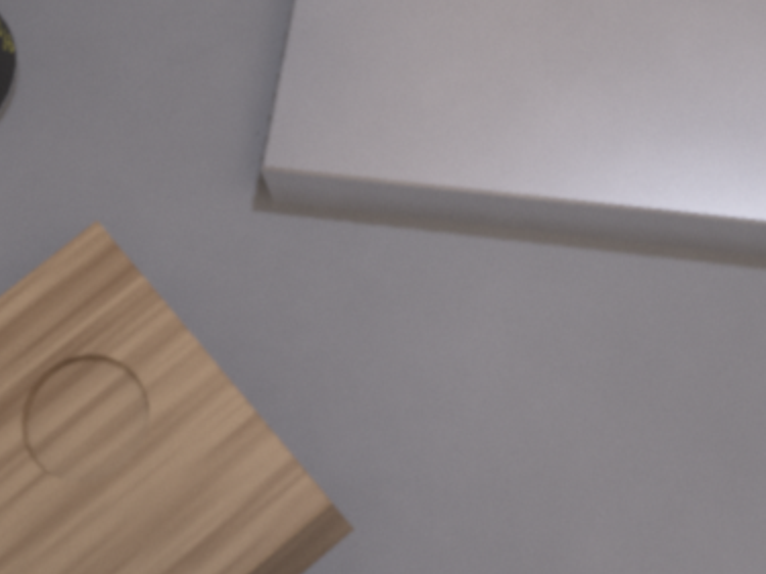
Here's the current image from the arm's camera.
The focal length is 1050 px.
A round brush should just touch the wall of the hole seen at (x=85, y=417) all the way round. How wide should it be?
2.7 cm
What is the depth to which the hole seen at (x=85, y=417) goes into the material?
0.3 cm
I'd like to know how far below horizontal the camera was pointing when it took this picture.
70 degrees
